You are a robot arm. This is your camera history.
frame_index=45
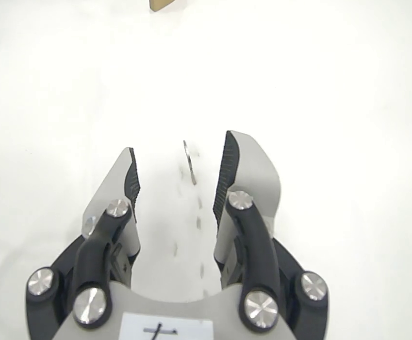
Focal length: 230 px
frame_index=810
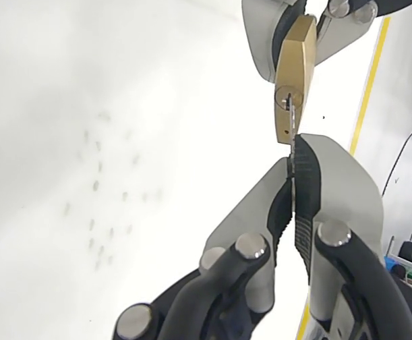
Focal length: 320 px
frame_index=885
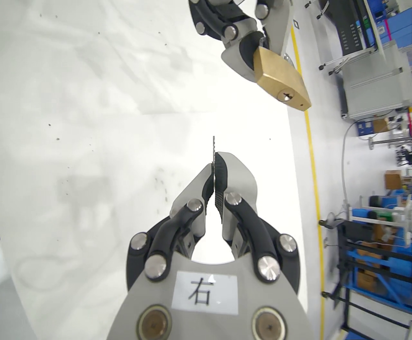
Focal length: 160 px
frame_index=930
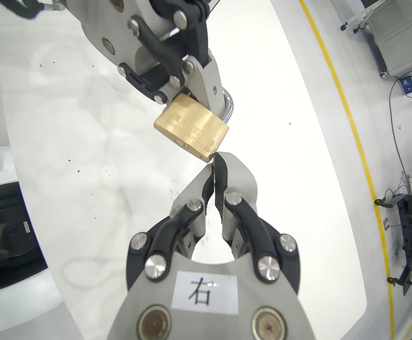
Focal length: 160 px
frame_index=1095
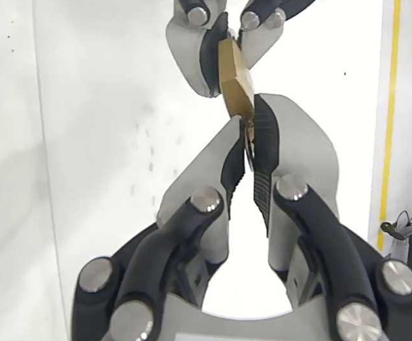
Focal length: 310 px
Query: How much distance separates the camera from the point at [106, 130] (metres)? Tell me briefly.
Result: 0.250 m, roughly.
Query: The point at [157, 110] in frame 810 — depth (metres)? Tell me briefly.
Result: Roughly 0.267 m.
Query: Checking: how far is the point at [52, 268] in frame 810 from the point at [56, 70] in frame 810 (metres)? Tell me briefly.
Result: About 0.139 m.
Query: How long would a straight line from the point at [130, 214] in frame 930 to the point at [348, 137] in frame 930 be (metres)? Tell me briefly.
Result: That's roughly 2.050 m.
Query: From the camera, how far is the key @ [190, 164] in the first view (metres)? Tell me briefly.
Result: Close to 0.172 m.
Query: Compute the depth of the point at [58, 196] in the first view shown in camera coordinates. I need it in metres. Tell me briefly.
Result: That's 0.152 m.
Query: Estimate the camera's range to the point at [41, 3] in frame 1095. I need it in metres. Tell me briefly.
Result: About 0.205 m from the camera.
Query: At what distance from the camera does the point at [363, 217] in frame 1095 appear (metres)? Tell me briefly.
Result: Approximately 0.494 m.
